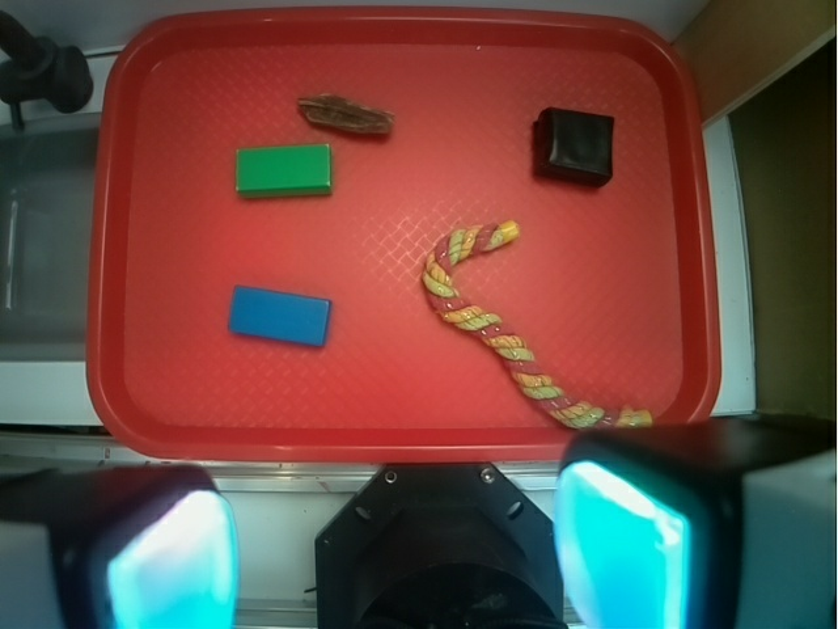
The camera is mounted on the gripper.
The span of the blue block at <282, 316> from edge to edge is 2.8 cm.
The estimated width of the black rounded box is 4.7 cm.
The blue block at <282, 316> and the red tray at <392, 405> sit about 8.5 cm from each other.
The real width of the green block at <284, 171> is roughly 3.0 cm.
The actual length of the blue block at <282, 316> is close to 5.9 cm.
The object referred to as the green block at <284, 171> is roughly 5.9 cm long.
